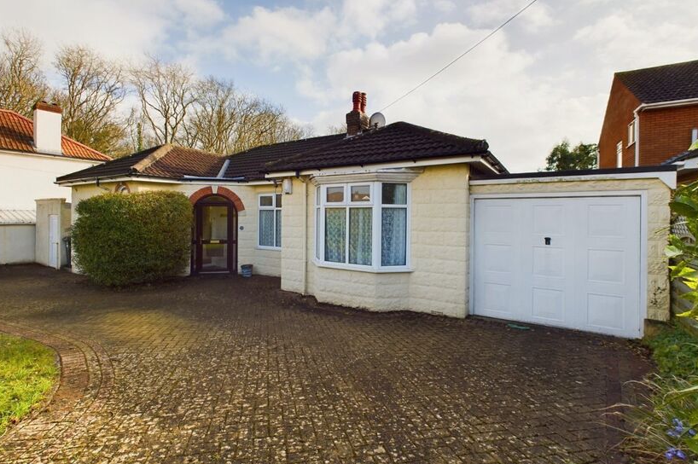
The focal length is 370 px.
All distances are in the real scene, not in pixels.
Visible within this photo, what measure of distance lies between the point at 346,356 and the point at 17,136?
2107 centimetres

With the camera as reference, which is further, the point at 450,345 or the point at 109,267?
the point at 109,267

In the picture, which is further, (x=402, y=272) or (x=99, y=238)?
(x=99, y=238)

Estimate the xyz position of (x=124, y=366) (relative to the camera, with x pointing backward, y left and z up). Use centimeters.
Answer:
(-490, 307, -183)

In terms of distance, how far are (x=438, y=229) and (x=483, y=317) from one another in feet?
6.46

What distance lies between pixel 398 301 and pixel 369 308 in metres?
0.63

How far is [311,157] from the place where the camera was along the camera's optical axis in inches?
368

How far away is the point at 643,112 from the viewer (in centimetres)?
1581

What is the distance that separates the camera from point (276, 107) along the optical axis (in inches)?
1215

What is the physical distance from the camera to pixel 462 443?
3284 mm

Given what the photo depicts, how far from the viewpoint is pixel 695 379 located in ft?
7.06

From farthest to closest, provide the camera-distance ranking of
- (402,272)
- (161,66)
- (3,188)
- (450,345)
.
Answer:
1. (161,66)
2. (3,188)
3. (402,272)
4. (450,345)

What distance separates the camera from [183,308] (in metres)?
8.30

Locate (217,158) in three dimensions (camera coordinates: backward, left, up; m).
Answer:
(-15.58, 5.67, 3.16)

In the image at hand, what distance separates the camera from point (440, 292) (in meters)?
7.61

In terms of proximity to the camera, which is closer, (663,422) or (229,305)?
(663,422)

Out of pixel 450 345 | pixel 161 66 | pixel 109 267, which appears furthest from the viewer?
pixel 161 66

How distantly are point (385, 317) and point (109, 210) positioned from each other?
8.22 meters

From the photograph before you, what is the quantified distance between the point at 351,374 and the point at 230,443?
1.90m

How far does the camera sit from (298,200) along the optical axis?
9747 millimetres

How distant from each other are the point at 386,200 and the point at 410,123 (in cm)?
235

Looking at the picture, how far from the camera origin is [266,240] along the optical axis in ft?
42.7

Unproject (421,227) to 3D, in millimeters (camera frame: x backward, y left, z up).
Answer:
(-7815, -1530, 97)
